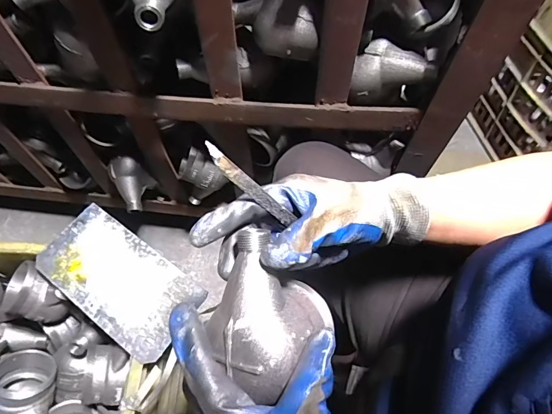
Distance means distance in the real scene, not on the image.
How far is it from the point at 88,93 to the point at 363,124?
366mm

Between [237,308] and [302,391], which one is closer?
[302,391]

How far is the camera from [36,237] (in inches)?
35.83

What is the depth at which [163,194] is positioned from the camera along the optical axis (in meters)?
0.768

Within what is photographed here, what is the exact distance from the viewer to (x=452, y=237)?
1.118 feet

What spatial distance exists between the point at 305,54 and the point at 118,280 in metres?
0.388

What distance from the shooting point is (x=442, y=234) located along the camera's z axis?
1.109 feet

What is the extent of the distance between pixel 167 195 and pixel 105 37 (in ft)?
1.244

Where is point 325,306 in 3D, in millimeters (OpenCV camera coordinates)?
(40, 82, 314)

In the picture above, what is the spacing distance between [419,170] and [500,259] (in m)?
0.318

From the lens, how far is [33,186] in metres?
0.807

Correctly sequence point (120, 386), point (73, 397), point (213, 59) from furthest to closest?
point (73, 397)
point (120, 386)
point (213, 59)

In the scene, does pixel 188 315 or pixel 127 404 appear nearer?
pixel 188 315

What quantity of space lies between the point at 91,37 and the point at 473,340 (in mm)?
473

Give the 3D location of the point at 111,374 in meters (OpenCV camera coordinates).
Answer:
(-0.222, 0.227, 0.507)

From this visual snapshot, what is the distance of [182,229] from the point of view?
908mm

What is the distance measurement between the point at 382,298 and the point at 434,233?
134mm

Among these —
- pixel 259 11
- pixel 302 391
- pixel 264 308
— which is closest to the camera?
pixel 302 391

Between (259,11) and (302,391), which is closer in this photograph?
(302,391)

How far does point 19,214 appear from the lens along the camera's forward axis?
0.921 m

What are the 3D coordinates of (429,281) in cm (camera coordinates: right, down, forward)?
(16.9, 8.2, 42.4)

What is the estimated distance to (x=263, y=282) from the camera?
10.76 inches

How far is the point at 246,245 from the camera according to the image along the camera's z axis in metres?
0.279
